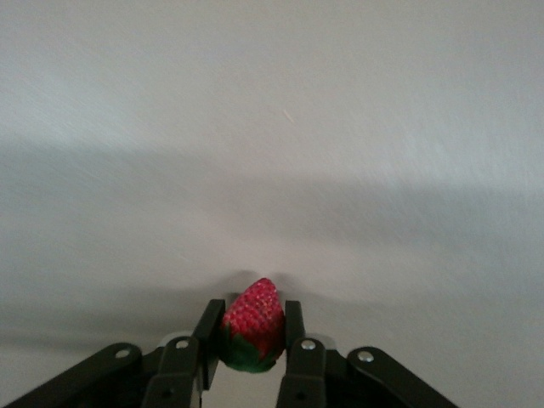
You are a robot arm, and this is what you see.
**Question:** Work out how far the red strawberry is from the camera's viewpoint.
**Answer:** 12.9 cm.

**Question:** How wide is the red strawberry, so I know how far to open the claw?
**Answer:** 2.6 cm.

